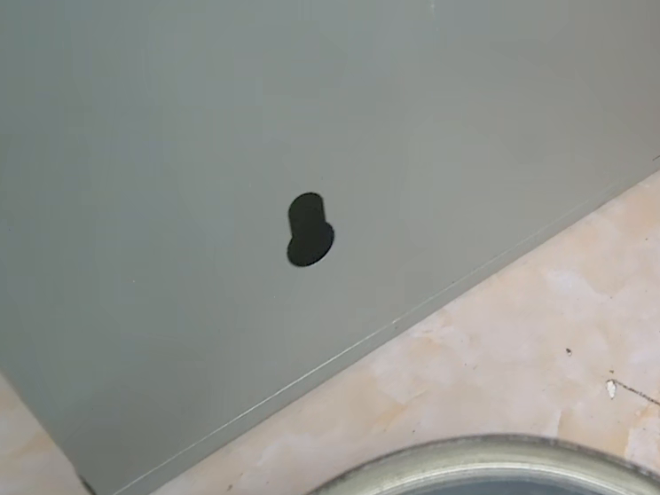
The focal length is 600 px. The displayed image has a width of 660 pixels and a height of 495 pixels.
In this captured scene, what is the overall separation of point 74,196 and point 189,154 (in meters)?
0.023

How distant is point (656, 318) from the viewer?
0.220 meters

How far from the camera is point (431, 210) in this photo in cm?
19.9

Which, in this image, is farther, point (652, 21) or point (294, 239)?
point (652, 21)

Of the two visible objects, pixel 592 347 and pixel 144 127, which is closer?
pixel 144 127

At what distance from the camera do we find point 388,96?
0.537 feet

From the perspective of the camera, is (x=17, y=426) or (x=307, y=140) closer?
(x=307, y=140)

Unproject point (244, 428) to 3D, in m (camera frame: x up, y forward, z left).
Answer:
(-0.055, 0.208, 0.025)

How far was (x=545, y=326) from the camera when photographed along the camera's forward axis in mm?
224

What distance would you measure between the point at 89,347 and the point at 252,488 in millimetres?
69

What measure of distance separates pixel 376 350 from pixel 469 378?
36mm

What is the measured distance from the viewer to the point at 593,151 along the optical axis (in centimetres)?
23.5

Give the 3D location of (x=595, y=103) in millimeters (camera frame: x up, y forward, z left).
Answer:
(54, 218, -104)

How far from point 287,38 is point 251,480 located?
4.99 inches

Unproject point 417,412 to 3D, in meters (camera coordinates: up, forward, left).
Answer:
(-0.054, 0.207, -0.031)

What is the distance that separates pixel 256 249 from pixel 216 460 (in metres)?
0.075

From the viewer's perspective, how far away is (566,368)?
0.689 feet

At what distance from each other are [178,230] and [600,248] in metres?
0.182

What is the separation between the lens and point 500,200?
218 millimetres

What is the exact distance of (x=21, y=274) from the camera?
14.1 cm

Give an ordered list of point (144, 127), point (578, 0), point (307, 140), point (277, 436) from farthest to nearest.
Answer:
point (277, 436)
point (578, 0)
point (307, 140)
point (144, 127)

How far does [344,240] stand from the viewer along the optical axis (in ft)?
0.605

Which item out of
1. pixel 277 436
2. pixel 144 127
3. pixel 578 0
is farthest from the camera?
pixel 277 436
